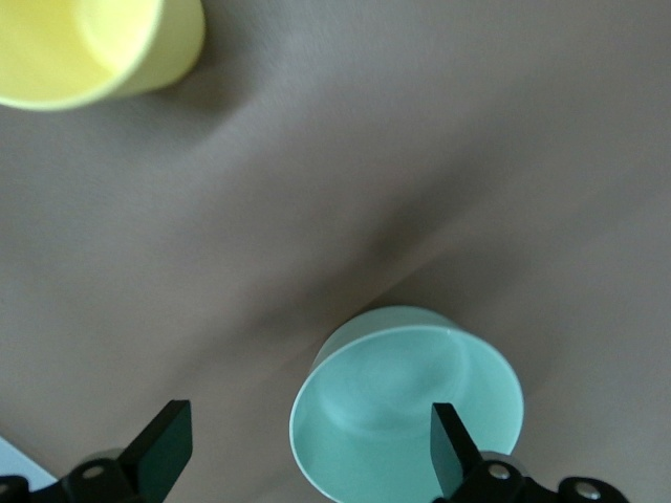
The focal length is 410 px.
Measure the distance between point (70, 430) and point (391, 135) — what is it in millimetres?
261

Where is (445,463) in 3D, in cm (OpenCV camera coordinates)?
(3.4, 6.6, 12.8)

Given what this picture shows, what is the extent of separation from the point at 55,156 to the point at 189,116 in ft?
0.23

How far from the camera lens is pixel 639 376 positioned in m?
0.26

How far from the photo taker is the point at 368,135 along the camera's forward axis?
203 millimetres

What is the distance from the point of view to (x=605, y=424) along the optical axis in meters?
0.28

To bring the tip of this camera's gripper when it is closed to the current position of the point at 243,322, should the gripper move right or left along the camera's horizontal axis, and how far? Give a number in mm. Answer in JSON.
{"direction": "left", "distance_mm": 44}

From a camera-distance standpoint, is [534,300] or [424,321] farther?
[534,300]

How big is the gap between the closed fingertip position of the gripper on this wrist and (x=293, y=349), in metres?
0.08

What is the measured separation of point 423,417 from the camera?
10.38 inches

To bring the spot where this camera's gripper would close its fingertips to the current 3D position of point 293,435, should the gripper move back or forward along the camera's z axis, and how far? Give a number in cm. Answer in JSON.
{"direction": "forward", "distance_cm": 4.1}

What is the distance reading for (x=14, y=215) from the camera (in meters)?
0.20

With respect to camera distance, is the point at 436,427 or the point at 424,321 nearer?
the point at 436,427

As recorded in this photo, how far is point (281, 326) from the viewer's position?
0.771 ft

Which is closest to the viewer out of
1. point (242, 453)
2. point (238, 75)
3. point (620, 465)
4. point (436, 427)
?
point (436, 427)

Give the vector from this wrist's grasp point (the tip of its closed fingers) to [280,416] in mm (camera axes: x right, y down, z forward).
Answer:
(-27, 40, 93)

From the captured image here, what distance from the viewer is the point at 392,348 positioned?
244mm

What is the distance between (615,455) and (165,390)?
1.018 feet

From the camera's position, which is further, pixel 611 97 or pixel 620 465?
pixel 620 465

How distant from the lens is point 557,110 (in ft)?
0.67

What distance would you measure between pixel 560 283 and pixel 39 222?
0.943 feet

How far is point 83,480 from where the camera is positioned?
0.328ft

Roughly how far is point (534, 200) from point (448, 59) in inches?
3.45

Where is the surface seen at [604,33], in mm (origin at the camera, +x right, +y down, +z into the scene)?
(127, -107, 193)

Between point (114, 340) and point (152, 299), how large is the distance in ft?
0.12

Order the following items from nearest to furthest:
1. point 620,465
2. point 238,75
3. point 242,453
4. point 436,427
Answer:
1. point 436,427
2. point 238,75
3. point 242,453
4. point 620,465

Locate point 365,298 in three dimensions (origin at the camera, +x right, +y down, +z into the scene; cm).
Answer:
(1.5, 2.4, 23.3)
